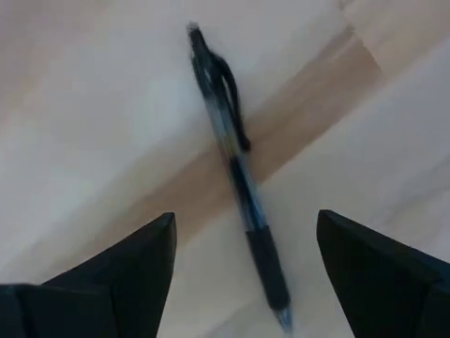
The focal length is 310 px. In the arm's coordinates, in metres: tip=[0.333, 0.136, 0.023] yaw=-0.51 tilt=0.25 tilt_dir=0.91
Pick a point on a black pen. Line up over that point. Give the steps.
Black pen: pixel (233, 169)
Where the gripper would land: (238, 208)
Offset right in the image ≈ -0.002 m
Offset up in the image ≈ 0.017 m
Image right, in the arm's axes = (cos(yaw), sin(yaw)) = (cos(-0.51), sin(-0.51)) = (0.873, -0.488)
Image up, in the arm's axes = (-sin(yaw), cos(yaw)) = (0.488, 0.873)
Move = offset right × image right + offset up × image up = -0.002 × (0.873, -0.488) + 0.017 × (0.488, 0.873) = (0.007, 0.016) m
Target = tip + move = (0.333, 0.136) + (0.007, 0.016) = (0.340, 0.152) m
Distance to move = √(0.007² + 0.016²) = 0.017 m
Lined up already (within 0.02 m)? 0.017 < 0.02, so yes
